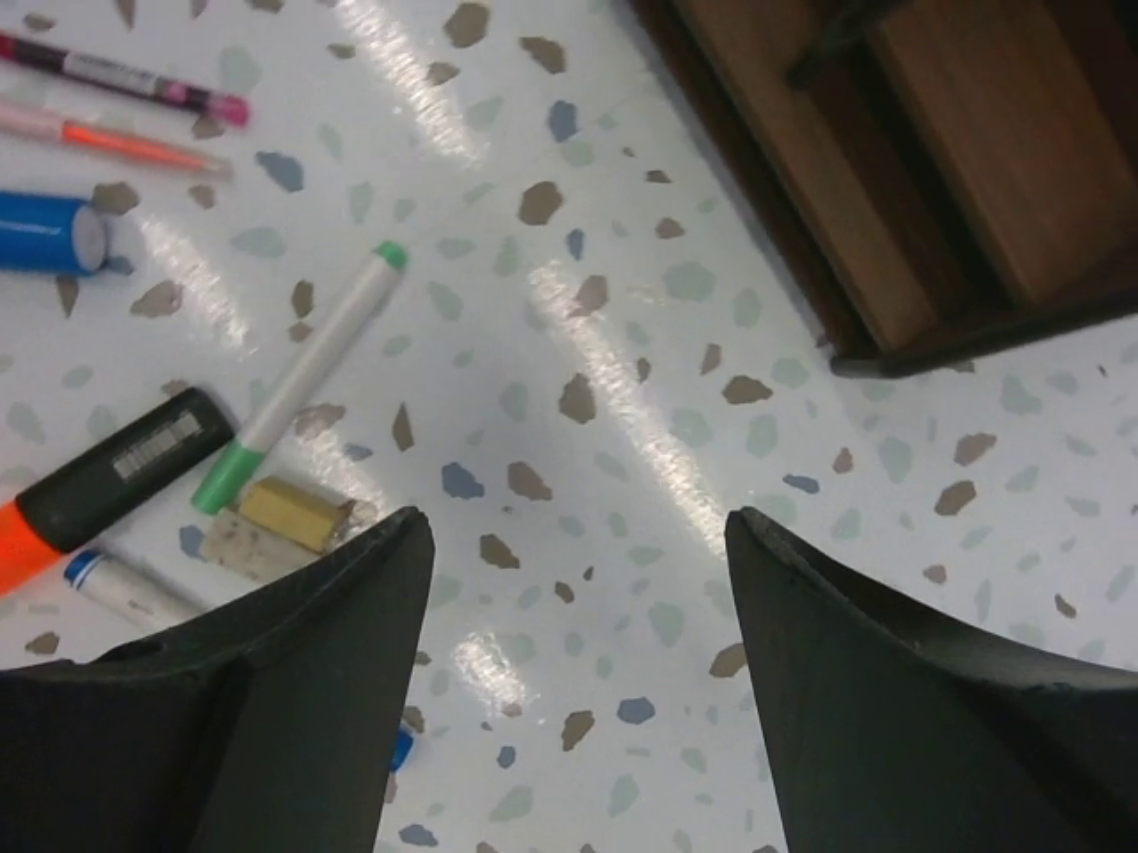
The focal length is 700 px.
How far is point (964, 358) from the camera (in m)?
0.224
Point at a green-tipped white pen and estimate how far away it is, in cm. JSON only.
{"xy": [377, 279], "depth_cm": 26.0}
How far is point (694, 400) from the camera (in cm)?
28.4
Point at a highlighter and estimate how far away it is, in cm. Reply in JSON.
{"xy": [104, 484], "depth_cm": 24.8}
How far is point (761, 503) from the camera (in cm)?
29.2
